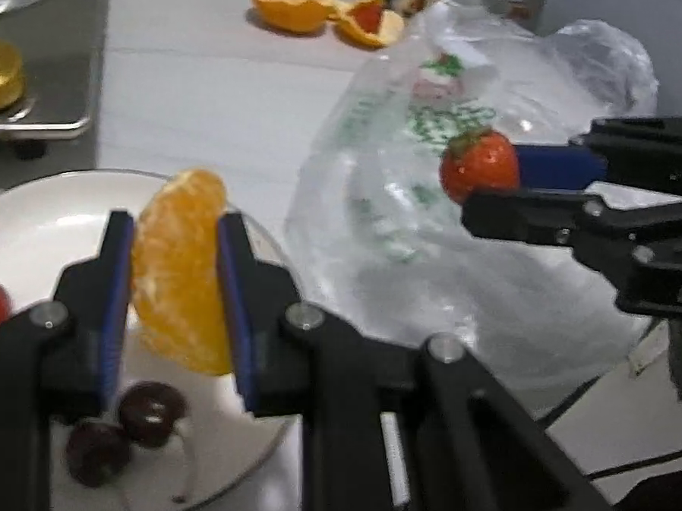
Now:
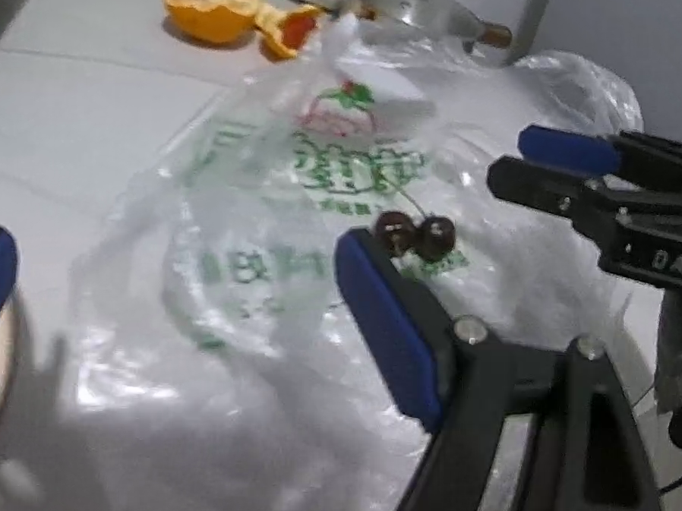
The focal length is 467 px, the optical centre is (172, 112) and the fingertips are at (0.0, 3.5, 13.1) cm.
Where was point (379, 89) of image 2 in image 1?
[466, 58]
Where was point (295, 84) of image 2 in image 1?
[405, 59]
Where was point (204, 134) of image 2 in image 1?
[348, 105]
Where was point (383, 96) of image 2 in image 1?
[469, 63]
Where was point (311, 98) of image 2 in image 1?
[416, 69]
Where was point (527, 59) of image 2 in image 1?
[564, 28]
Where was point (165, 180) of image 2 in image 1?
[327, 143]
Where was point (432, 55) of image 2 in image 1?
[499, 29]
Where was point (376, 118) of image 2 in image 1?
[462, 82]
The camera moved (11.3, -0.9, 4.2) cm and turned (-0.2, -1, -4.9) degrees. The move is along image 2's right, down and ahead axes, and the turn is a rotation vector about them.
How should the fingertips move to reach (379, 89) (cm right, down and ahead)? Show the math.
Match in image 1: (466, 58)
Lens distortion: too large to triangulate
Depth ≈ 27.5 cm
Right of the camera ≈ 13.1 cm
Down from the camera ≈ -1.4 cm
From the fingertips = (right, down, depth) − fingertips = (13.1, -1.4, 27.5) − (0.0, 3.5, 13.1) = (13.1, -4.9, 14.4) cm
Between the fingers? no
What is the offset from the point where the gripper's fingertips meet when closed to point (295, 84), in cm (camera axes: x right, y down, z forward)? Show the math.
Match in image 1: (405, 59)
Lens distortion: too large to triangulate
Depth ≈ 27.0 cm
Right of the camera ≈ 7.3 cm
Down from the camera ≈ -1.6 cm
From the fingertips = (right, down, depth) − fingertips = (7.3, -1.6, 27.0) − (0.0, 3.5, 13.1) = (7.3, -5.1, 13.9) cm
Between the fingers? no
